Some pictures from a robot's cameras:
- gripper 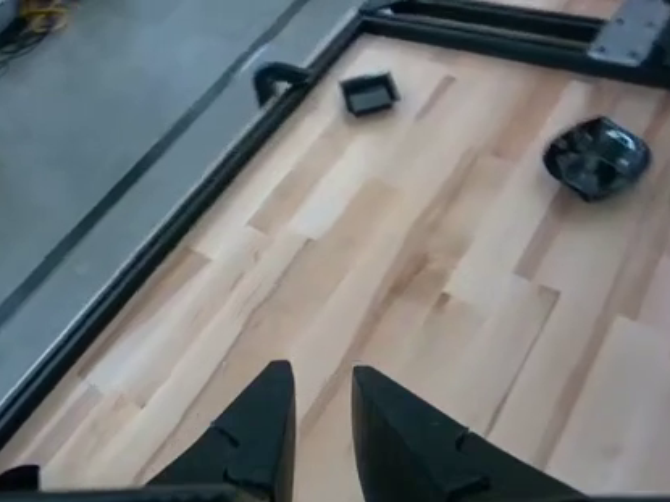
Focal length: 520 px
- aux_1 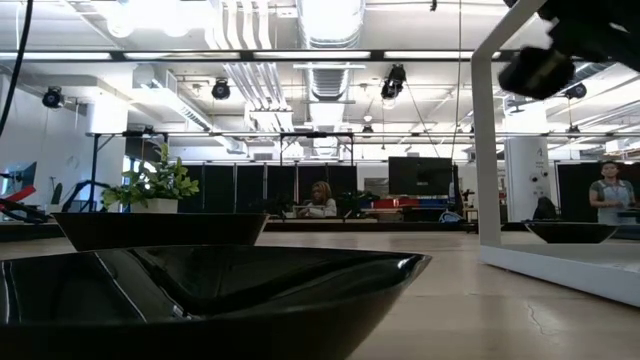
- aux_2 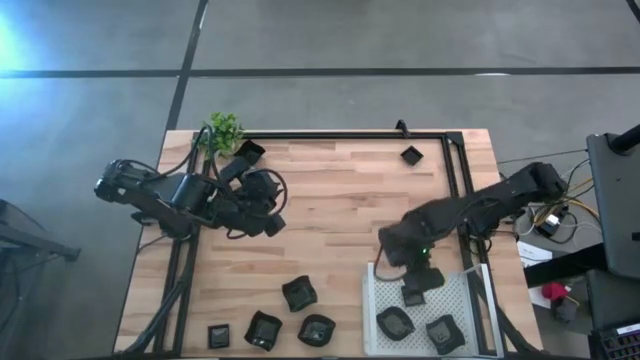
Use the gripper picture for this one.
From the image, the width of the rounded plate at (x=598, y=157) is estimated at 7.8 cm.
